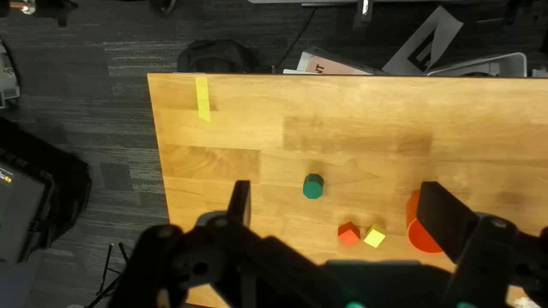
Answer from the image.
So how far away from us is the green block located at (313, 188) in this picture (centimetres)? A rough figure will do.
That's 59 centimetres.

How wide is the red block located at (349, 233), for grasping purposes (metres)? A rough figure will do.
It measures about 0.04 metres.

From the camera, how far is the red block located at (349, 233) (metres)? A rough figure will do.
Around 0.63 metres.

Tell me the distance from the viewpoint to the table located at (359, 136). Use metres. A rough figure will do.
Somewhere near 0.58 metres.

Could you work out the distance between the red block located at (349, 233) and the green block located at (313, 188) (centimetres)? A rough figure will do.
Straight line: 13 centimetres.

